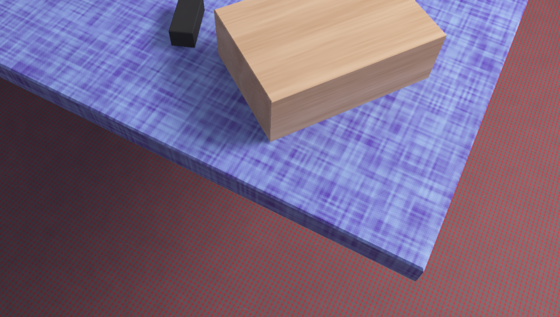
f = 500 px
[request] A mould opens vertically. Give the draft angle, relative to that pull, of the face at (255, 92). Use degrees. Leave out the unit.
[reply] 0
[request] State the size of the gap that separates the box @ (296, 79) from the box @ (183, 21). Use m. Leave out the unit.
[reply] 0.03
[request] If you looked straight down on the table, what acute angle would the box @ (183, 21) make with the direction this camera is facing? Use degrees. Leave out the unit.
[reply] 3
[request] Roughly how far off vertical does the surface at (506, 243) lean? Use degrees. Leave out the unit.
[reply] 90
